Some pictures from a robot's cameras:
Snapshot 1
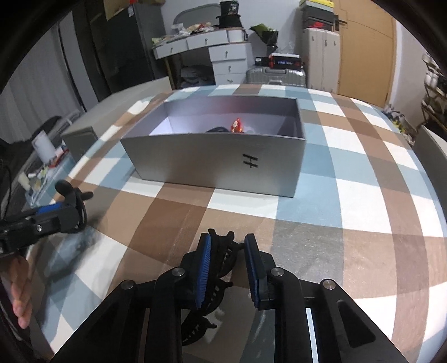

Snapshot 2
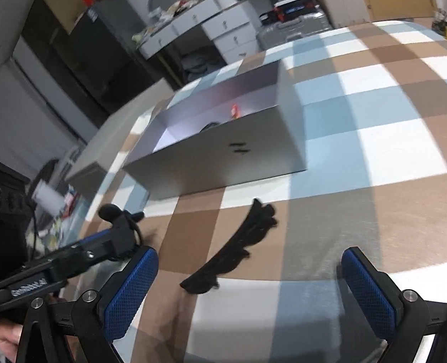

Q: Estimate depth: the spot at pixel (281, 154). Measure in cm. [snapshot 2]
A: Around 16.1 centimeters
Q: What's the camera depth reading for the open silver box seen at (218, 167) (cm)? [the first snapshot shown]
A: Around 15.1 centimeters
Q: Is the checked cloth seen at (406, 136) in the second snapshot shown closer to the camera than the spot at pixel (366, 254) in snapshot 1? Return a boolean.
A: False
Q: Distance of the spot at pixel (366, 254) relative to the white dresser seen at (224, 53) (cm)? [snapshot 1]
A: Around 169.7 centimeters
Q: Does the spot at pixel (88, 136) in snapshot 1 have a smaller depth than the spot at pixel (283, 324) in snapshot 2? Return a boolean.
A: False
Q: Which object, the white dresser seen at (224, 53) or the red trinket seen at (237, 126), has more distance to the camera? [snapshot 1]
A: The white dresser
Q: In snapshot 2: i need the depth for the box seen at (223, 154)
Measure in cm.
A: Around 17.5 centimeters
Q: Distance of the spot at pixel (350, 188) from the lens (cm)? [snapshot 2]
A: Around 13.5 centimeters
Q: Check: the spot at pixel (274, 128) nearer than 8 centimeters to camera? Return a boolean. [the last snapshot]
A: False
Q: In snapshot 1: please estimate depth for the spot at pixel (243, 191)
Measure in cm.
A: Around 16.8 centimeters
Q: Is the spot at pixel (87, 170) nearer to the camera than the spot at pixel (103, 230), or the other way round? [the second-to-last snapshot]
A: The spot at pixel (103, 230)
